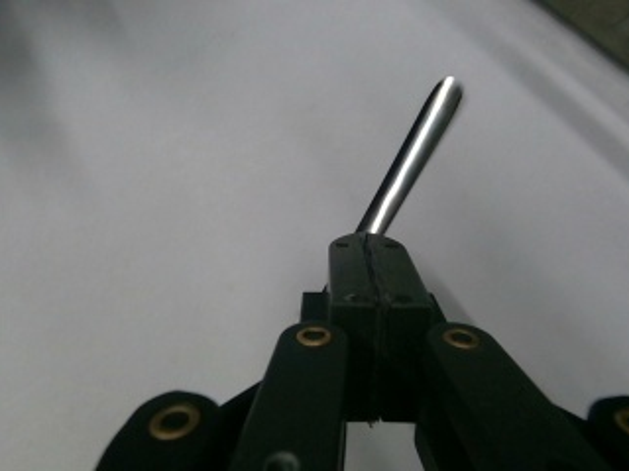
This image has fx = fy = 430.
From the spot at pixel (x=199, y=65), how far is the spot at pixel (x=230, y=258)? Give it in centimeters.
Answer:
8.4 centimeters
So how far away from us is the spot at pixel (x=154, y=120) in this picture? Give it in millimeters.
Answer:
158 millimeters
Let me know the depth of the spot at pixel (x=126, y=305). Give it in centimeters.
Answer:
13.0 centimeters
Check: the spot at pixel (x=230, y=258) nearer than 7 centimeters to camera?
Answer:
no
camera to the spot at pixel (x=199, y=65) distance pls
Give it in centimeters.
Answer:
16.7 centimeters
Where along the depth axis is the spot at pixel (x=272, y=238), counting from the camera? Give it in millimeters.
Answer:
133 millimeters
